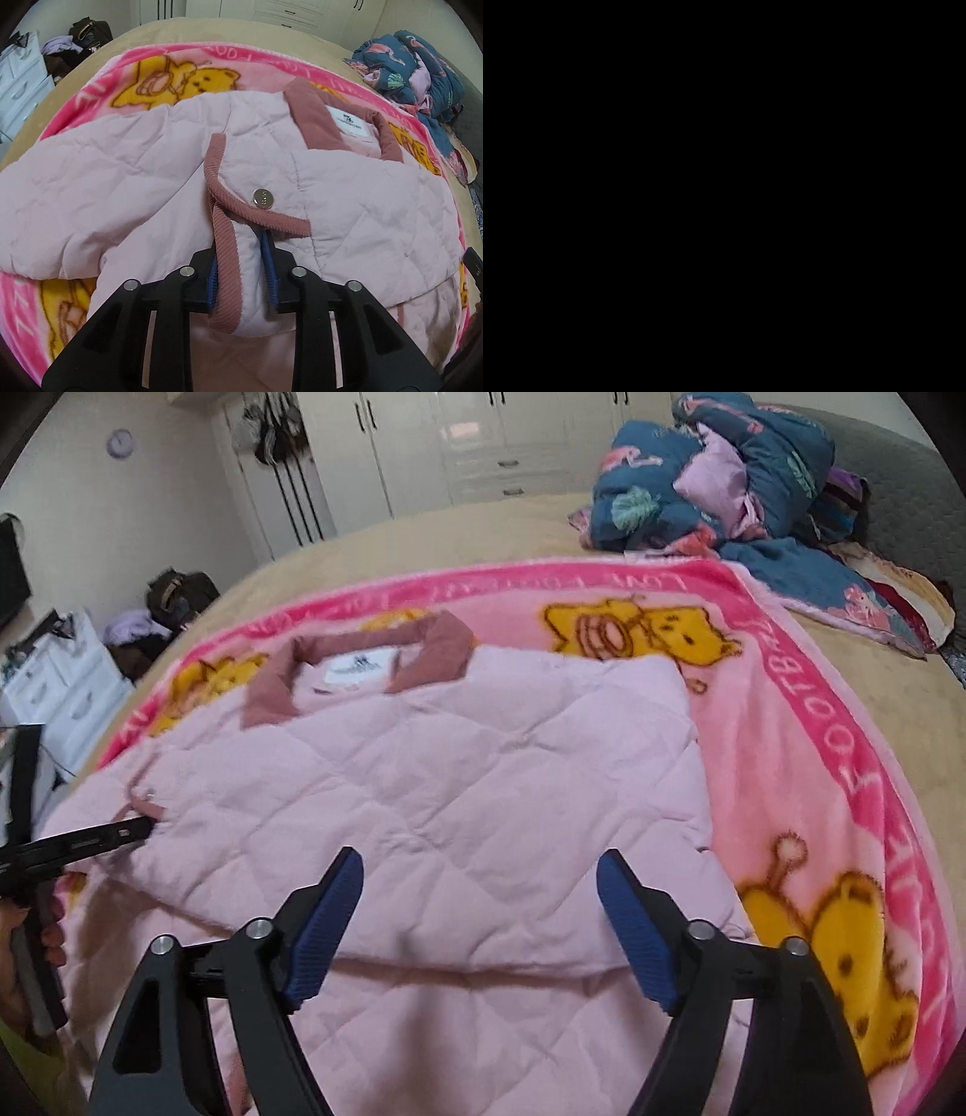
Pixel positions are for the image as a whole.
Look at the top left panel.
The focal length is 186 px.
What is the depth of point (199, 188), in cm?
14.6
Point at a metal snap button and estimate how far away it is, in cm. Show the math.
Location: (263, 198)
Opposite edges: (253, 195), (273, 202)
Apparent span = sqrt((273 - 253)^2 + (202 - 195)^2) = 21 px
True span ≈ 1.5 cm
Depth = focal length * true span / apparent span = 186 * 1.5 / 21 = 13.3 cm
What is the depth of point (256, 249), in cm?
10.5
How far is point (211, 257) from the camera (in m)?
0.090
